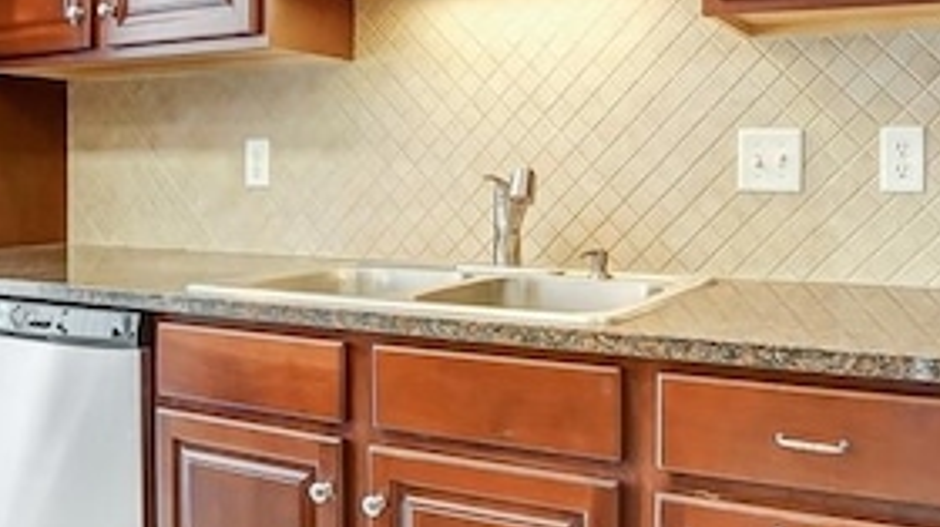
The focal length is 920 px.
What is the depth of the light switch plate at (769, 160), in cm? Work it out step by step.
Endpoints: (735, 160), (804, 160)
Real size ~ 14.0 cm
Size in the image = 804 - 735 = 69 px
Distance = focal length * real size / size in the image = 920 * 14.0 / 69 = 186.7 cm
